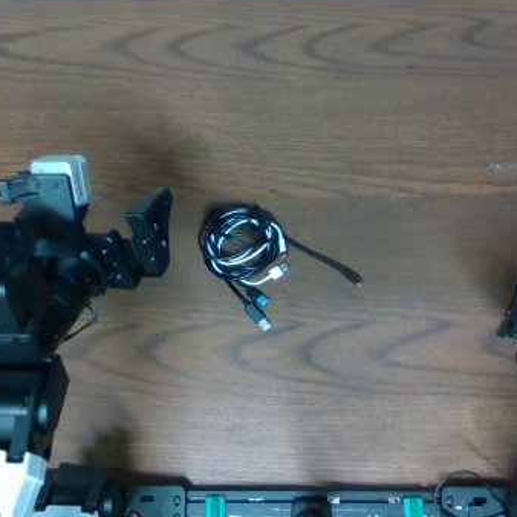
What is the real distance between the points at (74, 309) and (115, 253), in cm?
5.9
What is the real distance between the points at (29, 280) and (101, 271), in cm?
10.8
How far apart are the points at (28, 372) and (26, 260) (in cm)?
8.4
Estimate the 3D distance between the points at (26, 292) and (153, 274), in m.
0.145
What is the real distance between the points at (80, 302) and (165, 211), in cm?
12.4
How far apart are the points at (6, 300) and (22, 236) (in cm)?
5.3
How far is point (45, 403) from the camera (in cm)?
50.8
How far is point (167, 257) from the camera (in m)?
0.643
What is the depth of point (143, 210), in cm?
61.4
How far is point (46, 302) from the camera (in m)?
0.541
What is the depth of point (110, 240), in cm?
59.2
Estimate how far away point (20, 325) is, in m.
0.513
